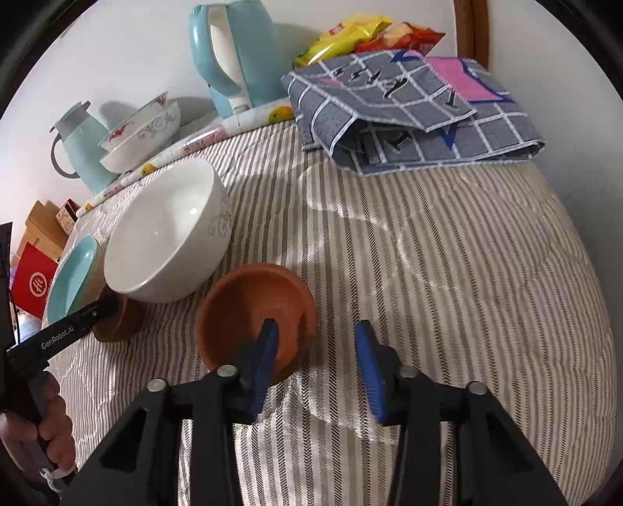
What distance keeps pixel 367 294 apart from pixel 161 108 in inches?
18.27

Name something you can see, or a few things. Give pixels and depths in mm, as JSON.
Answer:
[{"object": "folded checked cloth", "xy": [408, 109], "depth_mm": 189}, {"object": "white bowl", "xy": [168, 231], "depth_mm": 192}]

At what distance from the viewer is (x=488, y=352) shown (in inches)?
4.34

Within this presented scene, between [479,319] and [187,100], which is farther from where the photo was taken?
[187,100]

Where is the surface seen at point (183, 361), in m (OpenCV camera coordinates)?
(-0.099, 0.072, 0.148)

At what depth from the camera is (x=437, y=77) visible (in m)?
0.178

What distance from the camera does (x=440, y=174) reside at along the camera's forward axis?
0.183 m

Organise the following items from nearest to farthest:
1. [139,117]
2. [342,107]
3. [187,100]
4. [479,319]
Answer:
[479,319], [342,107], [139,117], [187,100]

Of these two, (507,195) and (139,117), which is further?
(139,117)

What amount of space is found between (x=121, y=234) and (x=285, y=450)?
21.3 cm

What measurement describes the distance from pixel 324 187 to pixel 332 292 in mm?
98

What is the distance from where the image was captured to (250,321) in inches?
5.64

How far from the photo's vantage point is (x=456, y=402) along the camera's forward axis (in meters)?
0.061

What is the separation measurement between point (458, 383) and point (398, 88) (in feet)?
0.894

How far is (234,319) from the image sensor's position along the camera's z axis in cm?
14.1

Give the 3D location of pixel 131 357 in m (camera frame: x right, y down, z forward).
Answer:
(-0.170, 0.085, 0.158)

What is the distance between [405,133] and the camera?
19.3cm

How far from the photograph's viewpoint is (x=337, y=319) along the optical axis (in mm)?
143
